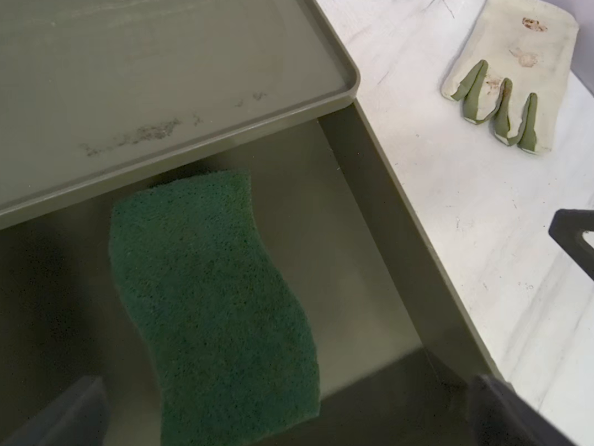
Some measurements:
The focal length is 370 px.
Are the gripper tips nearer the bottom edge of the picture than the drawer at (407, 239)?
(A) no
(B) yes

B

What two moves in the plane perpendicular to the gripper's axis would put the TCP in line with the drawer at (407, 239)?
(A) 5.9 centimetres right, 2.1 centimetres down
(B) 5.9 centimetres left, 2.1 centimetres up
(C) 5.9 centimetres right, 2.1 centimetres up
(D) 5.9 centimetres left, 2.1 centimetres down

A

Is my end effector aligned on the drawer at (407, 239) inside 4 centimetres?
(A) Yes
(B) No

B

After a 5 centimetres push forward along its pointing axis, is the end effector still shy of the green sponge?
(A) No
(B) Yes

B

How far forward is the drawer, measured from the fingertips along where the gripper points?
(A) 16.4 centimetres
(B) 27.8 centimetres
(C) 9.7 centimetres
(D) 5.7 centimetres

C

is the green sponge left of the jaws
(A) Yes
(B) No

A

